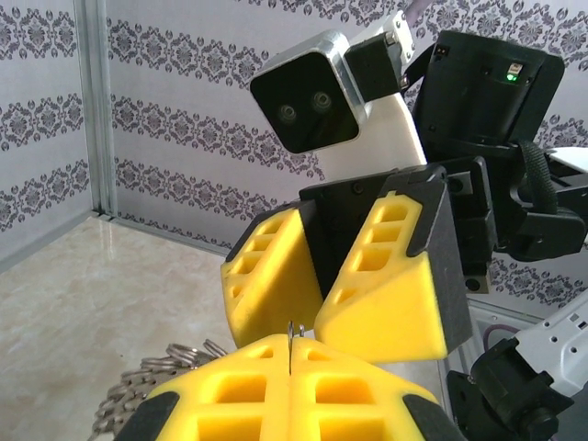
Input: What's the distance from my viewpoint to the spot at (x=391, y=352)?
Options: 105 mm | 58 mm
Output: 105 mm
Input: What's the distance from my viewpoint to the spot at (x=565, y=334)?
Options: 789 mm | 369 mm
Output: 369 mm
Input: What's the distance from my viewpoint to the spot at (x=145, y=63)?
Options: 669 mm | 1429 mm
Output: 669 mm
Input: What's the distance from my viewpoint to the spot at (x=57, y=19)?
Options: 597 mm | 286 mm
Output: 597 mm
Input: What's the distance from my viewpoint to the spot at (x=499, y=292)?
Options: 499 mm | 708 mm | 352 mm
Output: 708 mm
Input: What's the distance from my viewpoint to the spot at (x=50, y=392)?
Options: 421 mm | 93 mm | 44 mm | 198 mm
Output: 421 mm
